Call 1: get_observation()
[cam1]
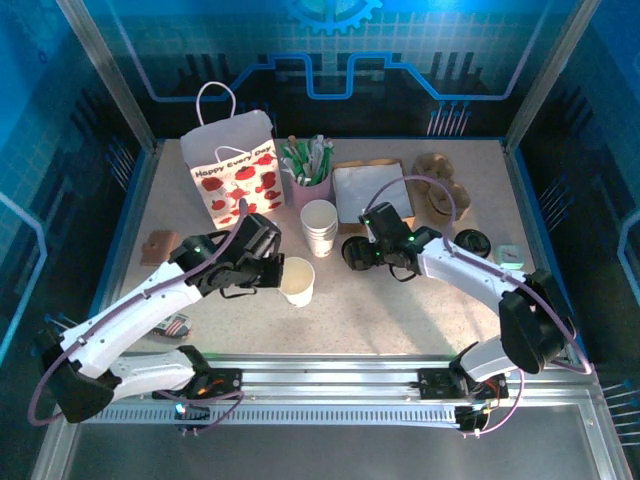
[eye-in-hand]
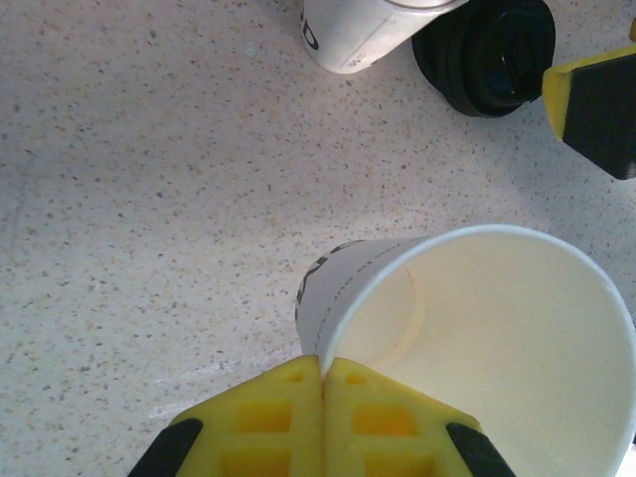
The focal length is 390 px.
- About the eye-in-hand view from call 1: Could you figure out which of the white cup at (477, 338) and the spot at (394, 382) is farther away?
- The farther one is the white cup at (477, 338).
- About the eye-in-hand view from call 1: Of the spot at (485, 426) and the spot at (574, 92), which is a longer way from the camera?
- I think the spot at (574, 92).
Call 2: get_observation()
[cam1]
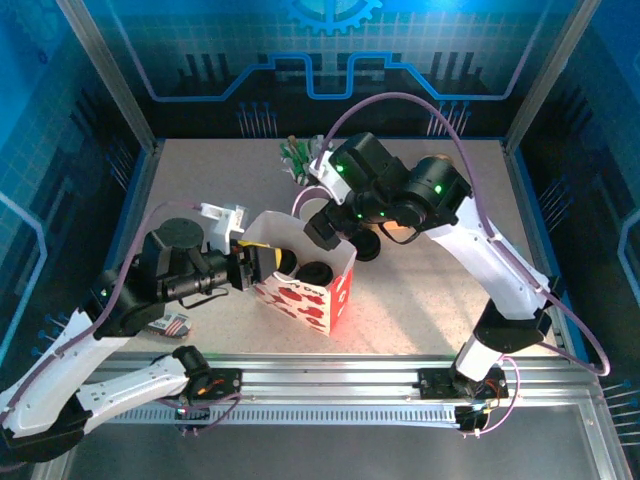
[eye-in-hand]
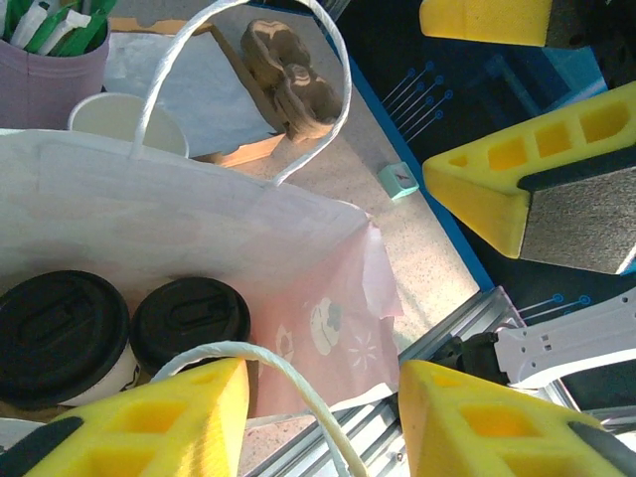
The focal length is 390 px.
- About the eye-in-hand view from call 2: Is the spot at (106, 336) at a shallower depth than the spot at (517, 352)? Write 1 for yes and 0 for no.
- 1
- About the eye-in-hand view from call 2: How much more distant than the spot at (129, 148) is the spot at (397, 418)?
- Roughly 12.9 inches.
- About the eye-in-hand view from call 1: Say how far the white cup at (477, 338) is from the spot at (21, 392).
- Just about 10.6 inches.
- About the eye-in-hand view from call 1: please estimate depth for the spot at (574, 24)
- About 13.0 inches from the camera.
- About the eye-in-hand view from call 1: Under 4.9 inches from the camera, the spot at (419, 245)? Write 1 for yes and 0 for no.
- 1
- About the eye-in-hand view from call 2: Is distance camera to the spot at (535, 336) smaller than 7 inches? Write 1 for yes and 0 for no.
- 0
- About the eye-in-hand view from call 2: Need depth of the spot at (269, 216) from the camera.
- Looks like 9.8 inches.
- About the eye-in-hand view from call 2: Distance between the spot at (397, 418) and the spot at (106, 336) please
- That's roughly 15.7 inches.
